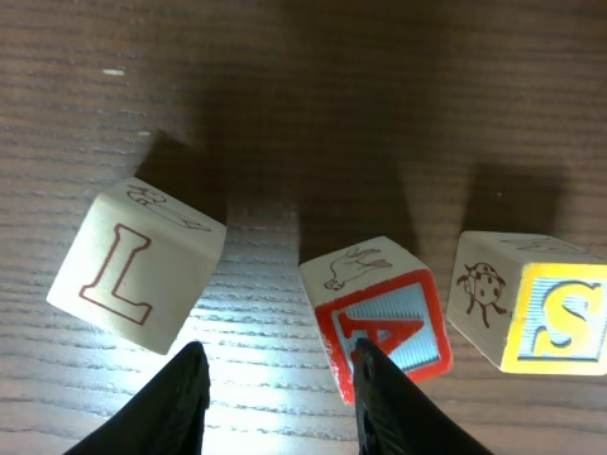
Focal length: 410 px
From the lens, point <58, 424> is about 5.0 inches away.
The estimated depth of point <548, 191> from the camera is 5.2 inches.
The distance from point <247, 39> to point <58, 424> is 5.3 inches.
